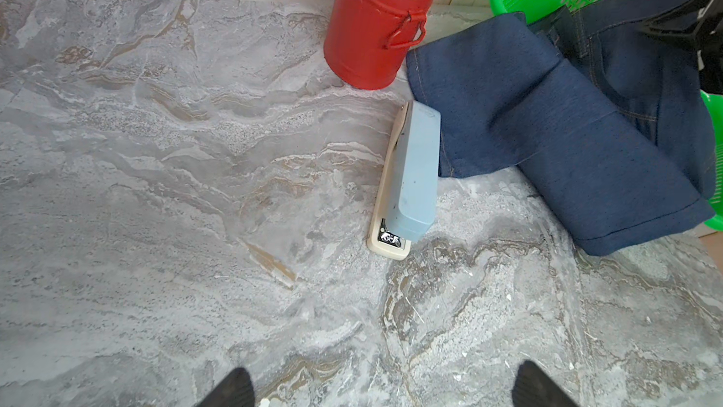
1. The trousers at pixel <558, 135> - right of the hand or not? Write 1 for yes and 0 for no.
1
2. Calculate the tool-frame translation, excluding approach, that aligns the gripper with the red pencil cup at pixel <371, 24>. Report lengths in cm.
1.1 centimetres to the left, then 8.0 centimetres up
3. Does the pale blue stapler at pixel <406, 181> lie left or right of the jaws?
Right
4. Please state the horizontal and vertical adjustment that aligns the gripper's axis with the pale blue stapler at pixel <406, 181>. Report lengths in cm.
1.8 centimetres to the right, then 2.5 centimetres down
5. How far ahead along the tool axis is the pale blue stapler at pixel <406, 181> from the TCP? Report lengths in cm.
~17.8 centimetres
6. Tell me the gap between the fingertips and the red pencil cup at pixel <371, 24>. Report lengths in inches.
~10.8 inches
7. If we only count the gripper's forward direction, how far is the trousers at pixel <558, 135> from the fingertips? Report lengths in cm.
~24.9 centimetres
